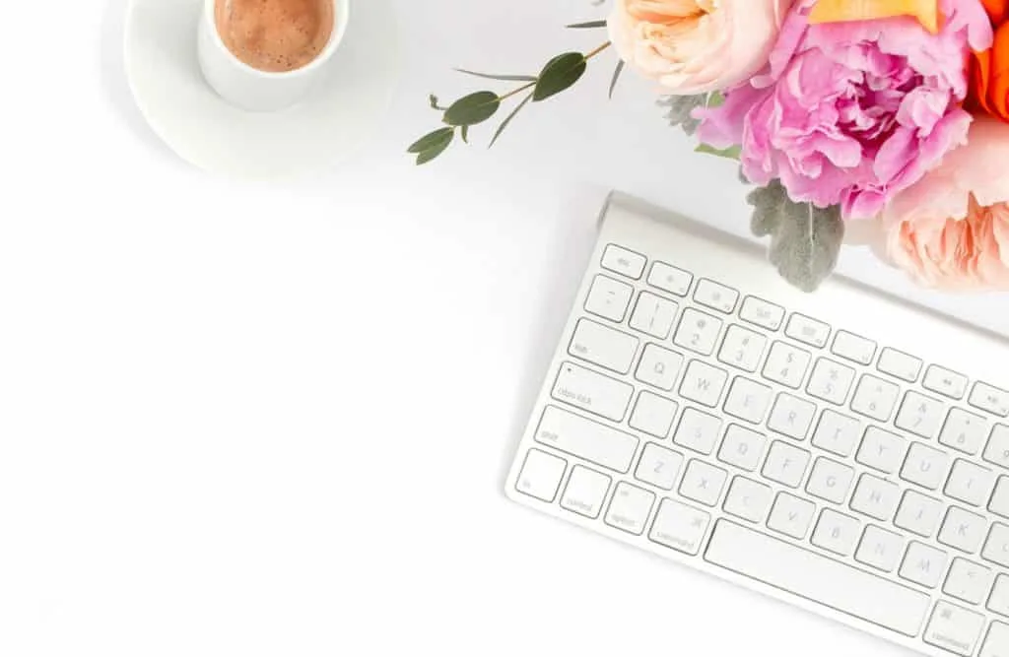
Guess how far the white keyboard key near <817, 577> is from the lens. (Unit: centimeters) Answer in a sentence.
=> The estimated depth of the white keyboard key near <817, 577> from the camera is 70.2 centimeters.
